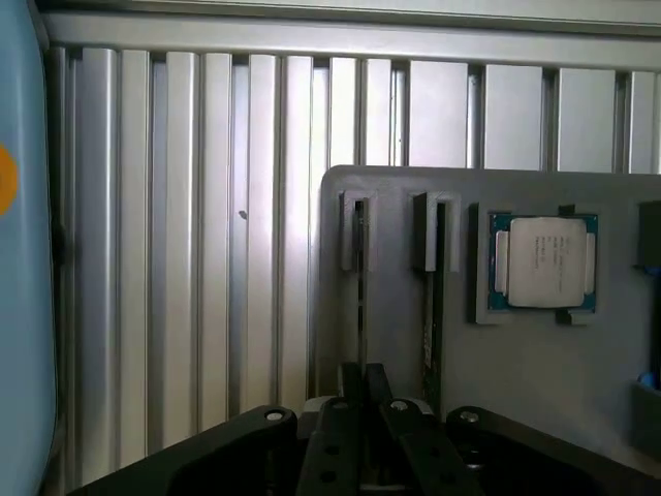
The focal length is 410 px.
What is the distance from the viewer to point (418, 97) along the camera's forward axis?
8.17 inches

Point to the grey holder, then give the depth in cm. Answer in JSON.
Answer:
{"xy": [537, 398], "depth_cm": 20.8}

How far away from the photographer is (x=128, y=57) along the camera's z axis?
19.8 cm

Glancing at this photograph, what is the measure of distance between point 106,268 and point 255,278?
0.073 meters

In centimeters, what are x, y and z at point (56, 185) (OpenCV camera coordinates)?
(-13.4, -3.3, 19.6)

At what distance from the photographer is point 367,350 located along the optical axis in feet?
0.661

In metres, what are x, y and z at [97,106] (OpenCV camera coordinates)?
(-0.114, -0.072, 0.198)

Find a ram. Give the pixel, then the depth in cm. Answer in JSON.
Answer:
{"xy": [360, 278], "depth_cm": 19.9}

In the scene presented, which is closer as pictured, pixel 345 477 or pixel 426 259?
pixel 345 477

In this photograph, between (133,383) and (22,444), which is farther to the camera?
(133,383)

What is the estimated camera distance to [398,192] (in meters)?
0.201

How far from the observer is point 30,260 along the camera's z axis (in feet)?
0.525

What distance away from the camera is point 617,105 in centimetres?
21.7

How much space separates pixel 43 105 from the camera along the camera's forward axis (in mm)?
164

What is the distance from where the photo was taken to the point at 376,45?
0.674 ft

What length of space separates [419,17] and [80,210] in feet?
0.646

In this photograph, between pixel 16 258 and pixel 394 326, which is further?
pixel 394 326

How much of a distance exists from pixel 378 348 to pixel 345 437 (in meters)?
0.113

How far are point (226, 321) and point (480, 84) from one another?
18.0 cm
